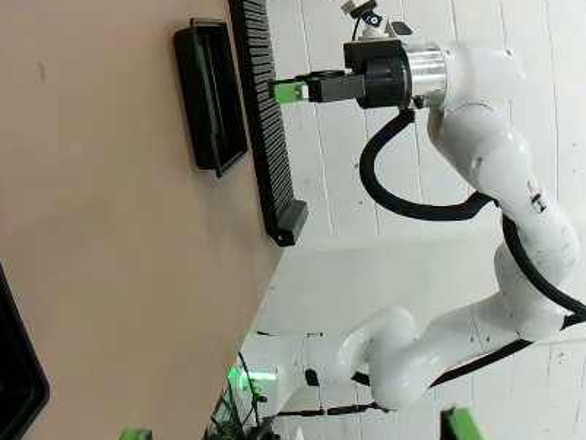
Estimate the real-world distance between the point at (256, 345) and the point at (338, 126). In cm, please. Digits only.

111.9

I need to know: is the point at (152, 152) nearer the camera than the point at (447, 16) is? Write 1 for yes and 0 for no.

1

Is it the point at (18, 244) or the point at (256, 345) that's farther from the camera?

point at (256, 345)

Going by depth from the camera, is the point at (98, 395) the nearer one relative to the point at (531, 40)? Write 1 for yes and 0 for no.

1

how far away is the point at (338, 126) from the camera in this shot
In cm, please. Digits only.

199.4

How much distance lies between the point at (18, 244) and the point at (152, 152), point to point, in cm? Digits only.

22.3

